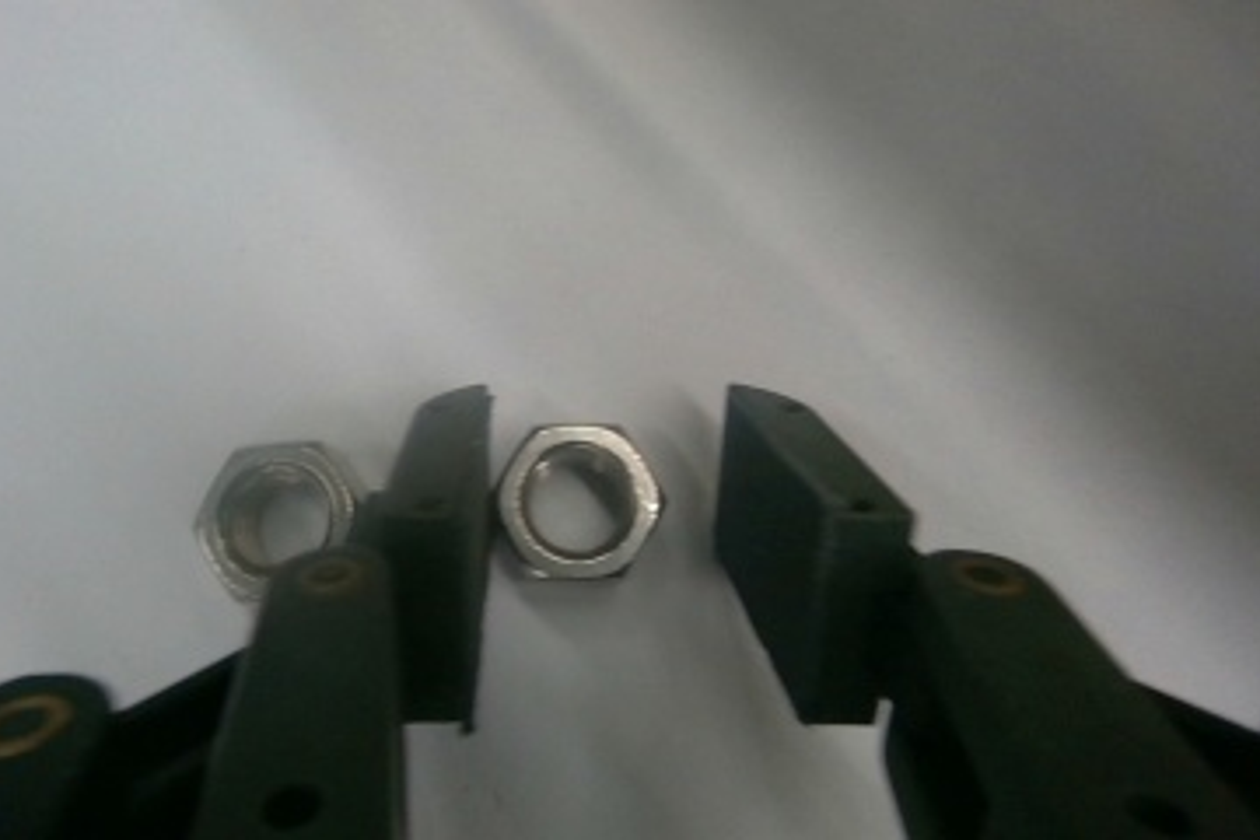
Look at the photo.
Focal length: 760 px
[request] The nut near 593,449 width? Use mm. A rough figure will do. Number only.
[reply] 21
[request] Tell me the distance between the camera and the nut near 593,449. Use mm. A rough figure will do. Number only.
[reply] 101
